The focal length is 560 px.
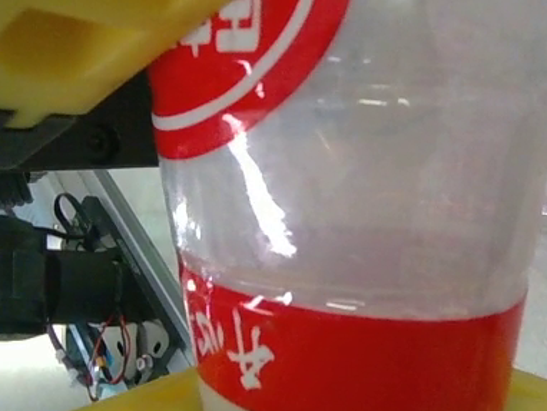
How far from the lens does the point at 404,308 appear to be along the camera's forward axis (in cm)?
5.4

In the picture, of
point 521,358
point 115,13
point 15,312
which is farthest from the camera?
point 15,312

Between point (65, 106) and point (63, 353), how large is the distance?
554 millimetres

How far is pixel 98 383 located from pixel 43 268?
5.16 inches

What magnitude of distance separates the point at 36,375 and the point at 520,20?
0.66 m

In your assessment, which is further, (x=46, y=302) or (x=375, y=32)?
(x=46, y=302)

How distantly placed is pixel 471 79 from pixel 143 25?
29mm

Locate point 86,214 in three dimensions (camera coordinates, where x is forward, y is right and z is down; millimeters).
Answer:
(571, -179, 8)

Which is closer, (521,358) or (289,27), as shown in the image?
(289,27)

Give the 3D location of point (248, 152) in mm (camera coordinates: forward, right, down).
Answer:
(55, -2, -5)

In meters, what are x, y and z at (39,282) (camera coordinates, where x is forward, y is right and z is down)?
(0.450, -0.175, 0.058)

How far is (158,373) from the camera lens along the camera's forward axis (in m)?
0.48

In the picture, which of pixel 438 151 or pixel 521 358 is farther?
pixel 521 358

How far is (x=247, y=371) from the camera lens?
0.201ft

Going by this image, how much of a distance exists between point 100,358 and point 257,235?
1.678 feet

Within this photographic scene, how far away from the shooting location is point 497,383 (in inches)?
2.39

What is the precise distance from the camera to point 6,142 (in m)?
0.07

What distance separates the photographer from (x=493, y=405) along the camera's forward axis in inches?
2.42

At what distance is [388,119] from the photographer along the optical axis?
49mm

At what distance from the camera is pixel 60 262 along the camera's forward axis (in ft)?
1.57

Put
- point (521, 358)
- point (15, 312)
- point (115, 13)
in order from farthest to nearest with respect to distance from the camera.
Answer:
point (15, 312)
point (521, 358)
point (115, 13)

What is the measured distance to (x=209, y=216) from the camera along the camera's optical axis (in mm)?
60

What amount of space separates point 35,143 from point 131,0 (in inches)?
1.13
